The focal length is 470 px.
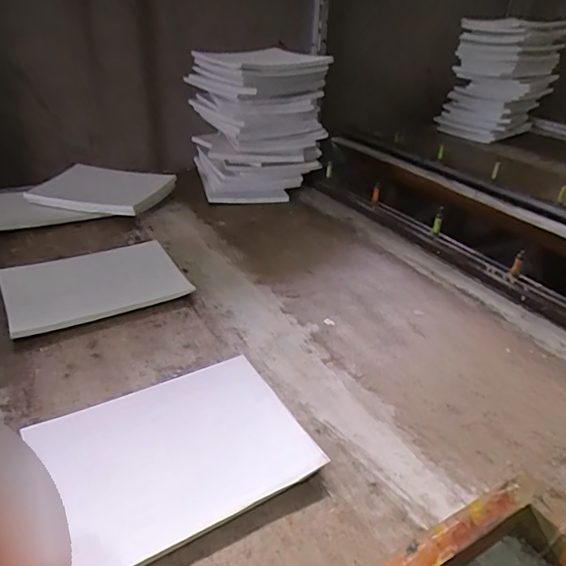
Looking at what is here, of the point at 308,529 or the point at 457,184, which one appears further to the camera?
the point at 457,184

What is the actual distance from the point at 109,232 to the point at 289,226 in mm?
392

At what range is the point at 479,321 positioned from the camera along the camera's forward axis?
0.771 metres

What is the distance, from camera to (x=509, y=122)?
5.685ft

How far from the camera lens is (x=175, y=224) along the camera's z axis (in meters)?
1.014

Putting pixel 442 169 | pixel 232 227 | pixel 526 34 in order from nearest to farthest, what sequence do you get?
1. pixel 232 227
2. pixel 442 169
3. pixel 526 34

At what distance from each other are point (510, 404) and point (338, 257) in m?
0.441

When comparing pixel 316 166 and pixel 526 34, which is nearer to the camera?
pixel 316 166

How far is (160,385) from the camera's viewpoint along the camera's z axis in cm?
58.8

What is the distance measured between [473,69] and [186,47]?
1134 mm

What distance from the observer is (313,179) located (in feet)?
4.012

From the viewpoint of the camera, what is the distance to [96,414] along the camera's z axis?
1.799 ft

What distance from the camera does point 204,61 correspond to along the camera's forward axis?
3.903ft

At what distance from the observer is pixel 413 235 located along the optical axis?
3.270ft

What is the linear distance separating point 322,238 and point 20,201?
66.1 centimetres

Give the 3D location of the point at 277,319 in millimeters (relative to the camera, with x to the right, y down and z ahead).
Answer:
(-8, 57, 735)

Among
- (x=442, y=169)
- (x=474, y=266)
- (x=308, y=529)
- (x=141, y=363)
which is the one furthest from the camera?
(x=442, y=169)

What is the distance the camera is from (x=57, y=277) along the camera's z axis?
30.94 inches

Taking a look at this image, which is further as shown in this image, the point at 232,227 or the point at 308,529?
the point at 232,227

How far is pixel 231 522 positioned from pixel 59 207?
82.1 centimetres

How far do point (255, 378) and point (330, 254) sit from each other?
0.435m

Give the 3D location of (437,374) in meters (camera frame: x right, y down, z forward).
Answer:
(0.215, 0.127, 0.655)

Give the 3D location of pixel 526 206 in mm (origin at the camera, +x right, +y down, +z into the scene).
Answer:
(614, -194, 1186)
